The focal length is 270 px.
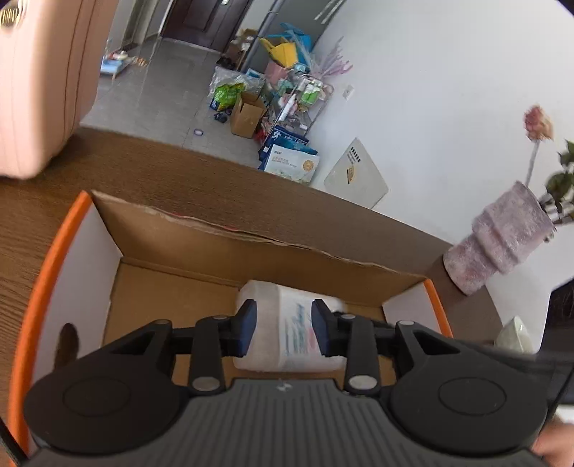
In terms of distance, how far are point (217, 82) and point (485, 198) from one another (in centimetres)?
223.3

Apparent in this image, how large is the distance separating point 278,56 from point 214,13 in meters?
2.247

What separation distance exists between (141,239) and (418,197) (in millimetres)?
945

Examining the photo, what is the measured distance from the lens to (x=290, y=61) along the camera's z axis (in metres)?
1.838

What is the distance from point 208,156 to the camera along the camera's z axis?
1.112ft

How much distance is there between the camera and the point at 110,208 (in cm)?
15.3

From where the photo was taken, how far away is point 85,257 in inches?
5.09

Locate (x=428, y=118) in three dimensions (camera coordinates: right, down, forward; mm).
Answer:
(572, -486, 892)

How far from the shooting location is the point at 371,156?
1.167 meters

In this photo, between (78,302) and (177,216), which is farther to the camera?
(177,216)

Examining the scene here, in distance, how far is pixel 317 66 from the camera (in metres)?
1.944

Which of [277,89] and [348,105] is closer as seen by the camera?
[348,105]

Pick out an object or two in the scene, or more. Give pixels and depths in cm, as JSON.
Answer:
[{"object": "open cardboard box", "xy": [201, 251], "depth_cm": 19.5}, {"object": "purple vase", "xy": [499, 237], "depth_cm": 37.7}, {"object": "large white plastic bottle", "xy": [283, 325], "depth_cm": 18.2}]

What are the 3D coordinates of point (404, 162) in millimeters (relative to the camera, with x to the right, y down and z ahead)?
(479, -312, 985)

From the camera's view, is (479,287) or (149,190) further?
(479,287)

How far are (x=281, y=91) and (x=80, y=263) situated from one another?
6.560 ft

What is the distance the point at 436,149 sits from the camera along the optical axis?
2.769 ft

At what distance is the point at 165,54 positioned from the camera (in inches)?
99.97
